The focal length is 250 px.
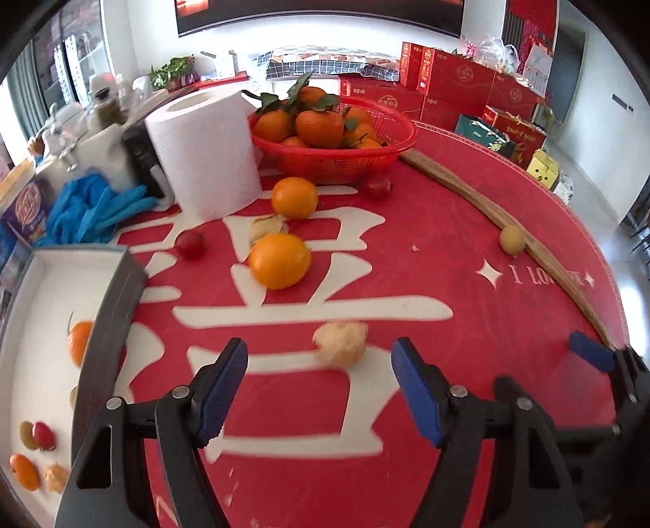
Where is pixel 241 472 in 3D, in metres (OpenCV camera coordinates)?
(-0.042, 0.104, 0.099)

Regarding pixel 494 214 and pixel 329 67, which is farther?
pixel 329 67

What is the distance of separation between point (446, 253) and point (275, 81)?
1451 mm

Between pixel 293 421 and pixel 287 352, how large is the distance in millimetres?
40

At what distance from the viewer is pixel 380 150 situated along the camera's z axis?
6.61 inches

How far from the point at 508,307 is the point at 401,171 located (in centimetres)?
17.3

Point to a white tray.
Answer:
[45, 284]

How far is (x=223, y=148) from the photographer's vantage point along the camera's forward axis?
0.511ft

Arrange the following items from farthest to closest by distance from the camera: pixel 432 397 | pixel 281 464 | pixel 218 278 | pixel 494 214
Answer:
1. pixel 494 214
2. pixel 218 278
3. pixel 281 464
4. pixel 432 397

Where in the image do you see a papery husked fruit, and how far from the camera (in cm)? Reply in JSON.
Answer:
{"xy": [340, 342], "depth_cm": 11.9}

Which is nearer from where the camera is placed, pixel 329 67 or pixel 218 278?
pixel 218 278

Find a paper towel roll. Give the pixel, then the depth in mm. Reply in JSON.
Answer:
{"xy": [203, 150], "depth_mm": 148}

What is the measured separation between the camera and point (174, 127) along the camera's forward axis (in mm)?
123

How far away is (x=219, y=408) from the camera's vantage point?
0.076 m

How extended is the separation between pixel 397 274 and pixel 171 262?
0.173 m

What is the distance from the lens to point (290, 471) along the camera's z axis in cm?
10.1

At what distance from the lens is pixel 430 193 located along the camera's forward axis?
8.72 inches

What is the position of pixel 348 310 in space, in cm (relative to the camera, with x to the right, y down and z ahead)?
(1.8, 2.1, 15.3)

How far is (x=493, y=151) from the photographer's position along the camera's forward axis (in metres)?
0.307

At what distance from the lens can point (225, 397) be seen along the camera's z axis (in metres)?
0.083
